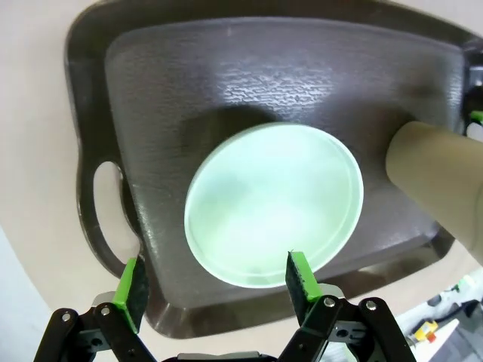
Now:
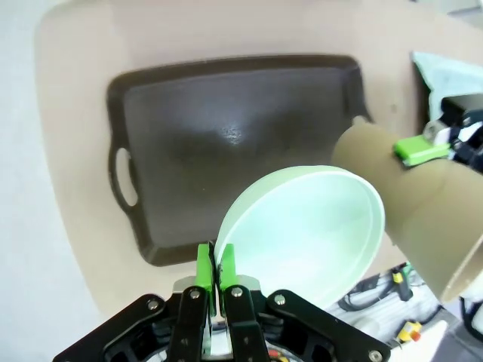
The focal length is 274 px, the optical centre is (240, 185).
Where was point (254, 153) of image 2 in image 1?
hidden
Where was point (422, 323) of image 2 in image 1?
[437, 321]
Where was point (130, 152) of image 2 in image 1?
[122, 167]
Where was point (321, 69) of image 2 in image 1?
[446, 44]
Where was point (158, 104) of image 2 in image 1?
[178, 69]
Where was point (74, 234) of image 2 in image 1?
[44, 284]
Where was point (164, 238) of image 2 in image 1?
[186, 295]
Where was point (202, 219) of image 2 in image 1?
hidden
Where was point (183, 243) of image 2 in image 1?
[214, 299]
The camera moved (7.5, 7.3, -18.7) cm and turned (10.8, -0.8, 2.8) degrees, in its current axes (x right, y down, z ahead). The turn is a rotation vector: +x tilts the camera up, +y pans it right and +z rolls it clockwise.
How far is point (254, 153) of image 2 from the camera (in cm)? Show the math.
Match in image 1: hidden, so can't triangulate
Estimated depth ≈ 41.4 cm
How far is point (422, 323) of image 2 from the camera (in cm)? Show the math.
Match in image 1: (437, 321)
Lens distortion: too large to triangulate
Estimated depth ≈ 88.1 cm
